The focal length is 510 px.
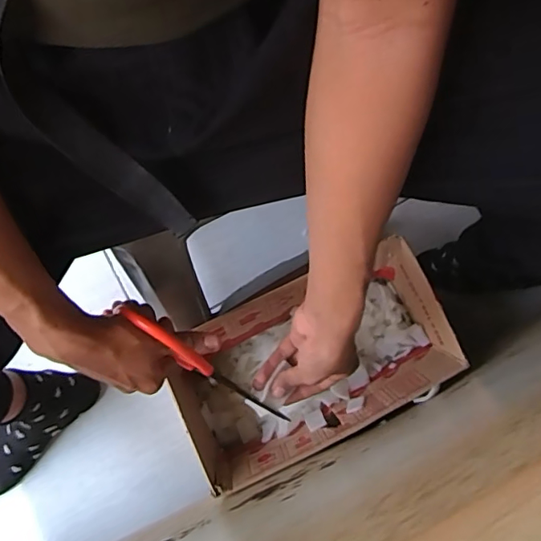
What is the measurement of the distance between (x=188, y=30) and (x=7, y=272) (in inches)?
7.32

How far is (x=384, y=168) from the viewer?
1.019ft

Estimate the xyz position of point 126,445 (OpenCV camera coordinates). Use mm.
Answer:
(-220, 266, 777)

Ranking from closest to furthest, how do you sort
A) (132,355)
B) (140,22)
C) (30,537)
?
(140,22), (132,355), (30,537)

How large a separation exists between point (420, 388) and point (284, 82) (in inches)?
14.45

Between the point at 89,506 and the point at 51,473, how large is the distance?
3.03 inches

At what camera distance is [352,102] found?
293mm

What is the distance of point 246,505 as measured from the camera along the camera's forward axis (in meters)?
0.45

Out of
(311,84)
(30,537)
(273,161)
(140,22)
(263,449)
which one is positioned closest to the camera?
(140,22)

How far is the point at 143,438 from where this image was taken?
77.5 cm

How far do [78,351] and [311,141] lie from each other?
22.9 centimetres

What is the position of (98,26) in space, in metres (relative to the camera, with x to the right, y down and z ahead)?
(-0.090, -0.128, 0.267)

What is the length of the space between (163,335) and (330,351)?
139mm

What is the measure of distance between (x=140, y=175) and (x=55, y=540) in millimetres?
658

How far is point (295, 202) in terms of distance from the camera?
841 millimetres

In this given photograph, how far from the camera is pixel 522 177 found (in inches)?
14.43

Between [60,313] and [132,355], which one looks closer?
[60,313]

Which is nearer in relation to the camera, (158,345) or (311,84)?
(311,84)

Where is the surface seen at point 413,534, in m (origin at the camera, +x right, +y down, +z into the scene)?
(0.044, 0.082, 0.158)

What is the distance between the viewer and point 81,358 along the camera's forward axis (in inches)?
15.29

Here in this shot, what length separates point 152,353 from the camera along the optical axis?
42.3 centimetres

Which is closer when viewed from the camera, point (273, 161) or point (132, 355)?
point (273, 161)

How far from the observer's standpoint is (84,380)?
2.452 feet
